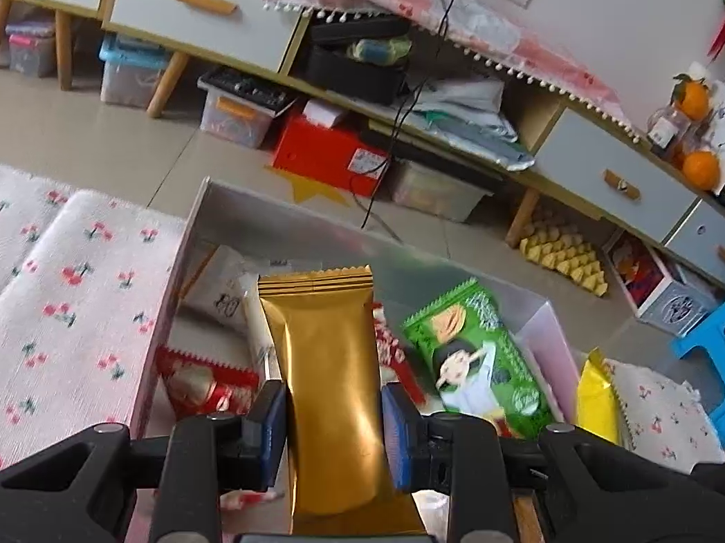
[request] If your gaze crosses the photo side to side and lands on the green packet @ 476,358 later than the gold snack packet @ 328,386, which edge is it heading toward, right or left?
[reply] right
[request] Exchanging the red packet @ 200,389 with the gold snack packet @ 328,386, does the gold snack packet @ 328,386 travel toward the image's right or left side?
[reply] left
[request] If someone meant to list the green packet @ 476,358 and the red packet @ 200,389 from right to left but mistakenly went left to right, which would they name first, the green packet @ 476,358 or the red packet @ 200,389?
[reply] the red packet
[request] To make the gold snack packet @ 328,386 as far from the camera as the green packet @ 476,358, which way would the gold snack packet @ 328,386 need to move, away from the camera or toward the camera?
[reply] away from the camera
